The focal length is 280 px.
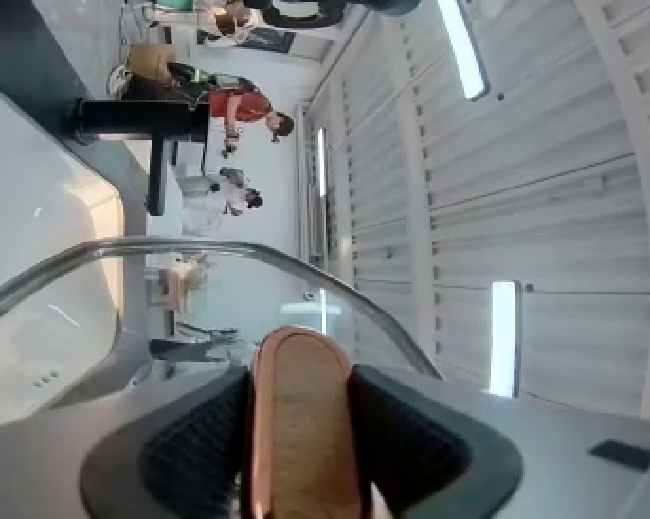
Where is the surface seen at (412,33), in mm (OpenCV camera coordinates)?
(1038, -2522, 2596)

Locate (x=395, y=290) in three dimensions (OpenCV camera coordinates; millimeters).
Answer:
(812, 369, 3303)

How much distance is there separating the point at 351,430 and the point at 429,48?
132.97 inches

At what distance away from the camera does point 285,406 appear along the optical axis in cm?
9.9

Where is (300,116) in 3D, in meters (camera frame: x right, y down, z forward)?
(-0.414, -2.517, 4.626)

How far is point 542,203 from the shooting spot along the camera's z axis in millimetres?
1631

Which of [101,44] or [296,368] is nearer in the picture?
[296,368]

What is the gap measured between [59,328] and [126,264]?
0.267 m

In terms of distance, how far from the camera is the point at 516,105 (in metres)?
1.691

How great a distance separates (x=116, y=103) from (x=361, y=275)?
12.647 feet

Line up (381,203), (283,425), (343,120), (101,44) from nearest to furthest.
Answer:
(283,425) → (101,44) → (381,203) → (343,120)

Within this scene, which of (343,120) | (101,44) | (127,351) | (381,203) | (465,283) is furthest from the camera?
(343,120)

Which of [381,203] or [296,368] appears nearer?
[296,368]

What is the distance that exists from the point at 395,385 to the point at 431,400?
0.016 meters

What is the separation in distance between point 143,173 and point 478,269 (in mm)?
2339

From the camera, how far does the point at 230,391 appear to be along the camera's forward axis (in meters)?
0.095

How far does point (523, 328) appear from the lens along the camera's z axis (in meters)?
1.812

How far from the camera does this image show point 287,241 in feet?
15.418

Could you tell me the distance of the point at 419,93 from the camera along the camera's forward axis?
2640mm

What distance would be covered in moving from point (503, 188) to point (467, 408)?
2.313 metres

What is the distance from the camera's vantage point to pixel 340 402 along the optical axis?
10.4 cm

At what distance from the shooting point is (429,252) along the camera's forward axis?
2.701 metres

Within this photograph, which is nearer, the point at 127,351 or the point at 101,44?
the point at 127,351
